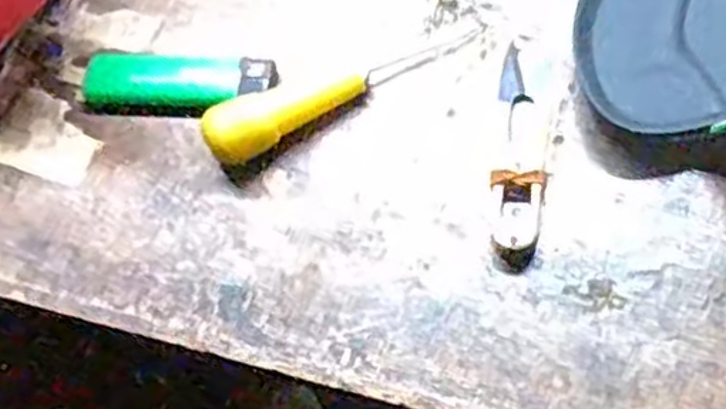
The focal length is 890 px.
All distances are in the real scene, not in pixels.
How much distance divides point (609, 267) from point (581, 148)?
54 mm

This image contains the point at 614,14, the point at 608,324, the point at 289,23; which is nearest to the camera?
the point at 608,324

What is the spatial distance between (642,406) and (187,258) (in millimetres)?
190

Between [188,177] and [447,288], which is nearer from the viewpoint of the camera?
[447,288]

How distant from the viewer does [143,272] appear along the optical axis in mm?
379

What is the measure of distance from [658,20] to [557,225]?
0.10 m

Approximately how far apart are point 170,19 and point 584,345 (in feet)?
0.79

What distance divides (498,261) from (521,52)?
10.0 cm

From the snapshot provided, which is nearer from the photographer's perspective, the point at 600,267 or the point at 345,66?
the point at 600,267

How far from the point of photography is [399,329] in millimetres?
353

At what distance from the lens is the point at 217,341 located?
0.36 metres

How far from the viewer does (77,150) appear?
16.08 inches

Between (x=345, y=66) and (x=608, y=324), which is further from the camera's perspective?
(x=345, y=66)

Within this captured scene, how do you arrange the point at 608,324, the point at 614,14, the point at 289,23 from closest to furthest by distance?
the point at 608,324
the point at 614,14
the point at 289,23

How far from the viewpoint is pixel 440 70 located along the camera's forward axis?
0.40 meters

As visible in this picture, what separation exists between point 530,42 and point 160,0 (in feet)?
0.58

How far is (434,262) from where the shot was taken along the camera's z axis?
1.183 feet

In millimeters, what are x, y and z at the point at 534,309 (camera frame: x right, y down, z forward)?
(67, 42, 347)

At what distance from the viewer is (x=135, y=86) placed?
40.3 cm

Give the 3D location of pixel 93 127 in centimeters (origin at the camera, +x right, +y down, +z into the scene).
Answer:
(-11.5, -3.4, 41.2)

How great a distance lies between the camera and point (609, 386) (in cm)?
33.1

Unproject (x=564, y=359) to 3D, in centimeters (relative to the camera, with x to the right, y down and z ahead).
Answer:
(7.7, 6.0, 33.8)

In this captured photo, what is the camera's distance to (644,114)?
35.9 centimetres
